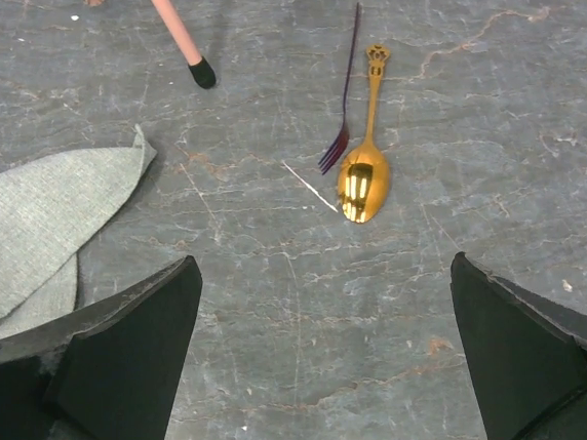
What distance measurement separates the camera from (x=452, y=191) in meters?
0.386

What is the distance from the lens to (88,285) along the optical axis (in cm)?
35.5

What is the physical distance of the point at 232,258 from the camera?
1.188 ft

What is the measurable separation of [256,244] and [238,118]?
12.8cm

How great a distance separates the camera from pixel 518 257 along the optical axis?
1.177 feet

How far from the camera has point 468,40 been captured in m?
0.462

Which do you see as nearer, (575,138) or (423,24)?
(575,138)

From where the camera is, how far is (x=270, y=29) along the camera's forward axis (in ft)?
1.534

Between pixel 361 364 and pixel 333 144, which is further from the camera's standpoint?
pixel 333 144

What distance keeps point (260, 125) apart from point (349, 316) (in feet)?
0.634

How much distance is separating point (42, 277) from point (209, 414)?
16.9cm

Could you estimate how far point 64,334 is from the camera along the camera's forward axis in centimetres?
8.7

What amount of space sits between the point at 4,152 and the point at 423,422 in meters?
0.411

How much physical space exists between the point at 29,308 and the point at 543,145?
463 mm

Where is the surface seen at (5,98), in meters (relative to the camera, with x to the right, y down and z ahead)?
(-0.265, -0.112, 0.429)

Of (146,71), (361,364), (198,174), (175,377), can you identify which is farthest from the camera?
(146,71)

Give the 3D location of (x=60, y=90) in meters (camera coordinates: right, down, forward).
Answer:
(-0.219, -0.122, 0.434)

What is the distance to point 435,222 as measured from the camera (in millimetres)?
373

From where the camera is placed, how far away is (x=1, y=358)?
0.071 meters

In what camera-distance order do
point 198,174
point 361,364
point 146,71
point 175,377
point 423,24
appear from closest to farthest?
point 175,377
point 361,364
point 198,174
point 146,71
point 423,24

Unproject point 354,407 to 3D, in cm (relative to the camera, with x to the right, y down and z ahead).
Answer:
(4.4, 13.4, 31.5)

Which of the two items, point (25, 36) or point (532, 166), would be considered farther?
point (25, 36)

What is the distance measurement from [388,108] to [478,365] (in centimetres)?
34.2
